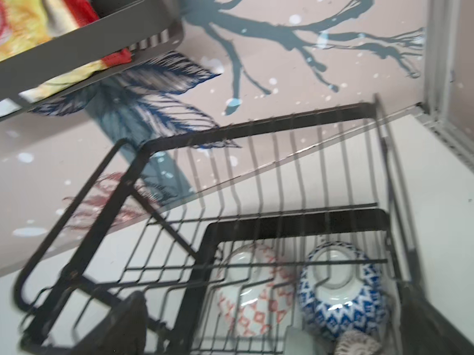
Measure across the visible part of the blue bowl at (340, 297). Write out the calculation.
Physical size ≈ 9.8 cm
Edge pixels: (298, 293), (380, 288)
Size in the image = √((380 - 298)² + (293 - 288)²) = 82 px
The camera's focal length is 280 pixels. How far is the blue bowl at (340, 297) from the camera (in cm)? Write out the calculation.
Depth = focal length · physical size / size in the image = 280 · 9.8 / 82 = 33.5 cm
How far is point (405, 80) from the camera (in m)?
0.595
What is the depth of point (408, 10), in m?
0.509
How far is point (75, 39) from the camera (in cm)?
28.5
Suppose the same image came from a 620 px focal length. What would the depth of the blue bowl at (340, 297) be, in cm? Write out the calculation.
Depth = focal length · physical size / size in the image = 620 · 9.8 / 82 = 74.1 cm
